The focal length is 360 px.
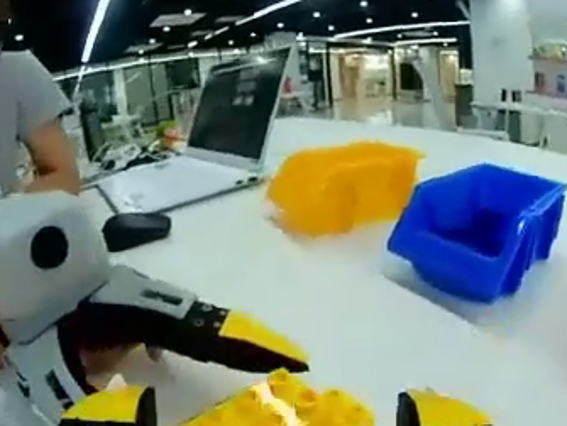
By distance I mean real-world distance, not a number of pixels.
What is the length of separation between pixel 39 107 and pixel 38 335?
0.581 meters

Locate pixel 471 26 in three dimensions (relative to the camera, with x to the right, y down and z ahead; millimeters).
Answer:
(2821, -2827, 4293)

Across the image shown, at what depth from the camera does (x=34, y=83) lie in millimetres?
520

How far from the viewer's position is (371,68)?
4.844m

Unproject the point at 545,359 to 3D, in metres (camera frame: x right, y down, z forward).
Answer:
(0.181, 0.098, 0.180)

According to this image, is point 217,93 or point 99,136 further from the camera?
point 99,136

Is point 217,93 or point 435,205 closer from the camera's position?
point 435,205

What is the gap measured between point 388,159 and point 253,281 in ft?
0.688

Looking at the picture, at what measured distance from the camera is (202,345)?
0.168m

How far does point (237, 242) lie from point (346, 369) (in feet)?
0.738

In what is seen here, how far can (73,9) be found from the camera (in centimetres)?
361.4

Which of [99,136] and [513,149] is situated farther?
[99,136]

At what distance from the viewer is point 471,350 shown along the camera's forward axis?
0.678ft

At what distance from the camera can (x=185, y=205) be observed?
541mm

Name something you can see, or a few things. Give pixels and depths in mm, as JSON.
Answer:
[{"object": "open laptop", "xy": [236, 122], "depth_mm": 685}]

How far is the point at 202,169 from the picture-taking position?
2.272 feet

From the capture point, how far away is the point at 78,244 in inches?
6.49

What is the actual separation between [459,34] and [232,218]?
5684 millimetres
